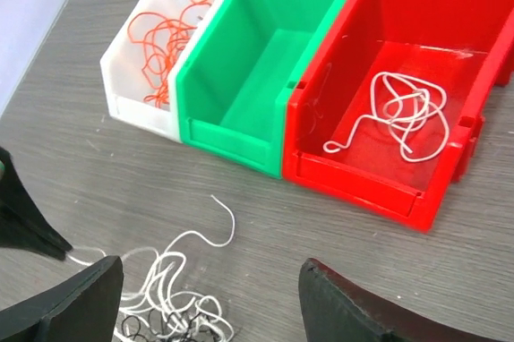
TCP to the white bin seen at (126, 84) along tool axis (mm) = 327
lateral correction for the white bin seen at (126, 84) = left
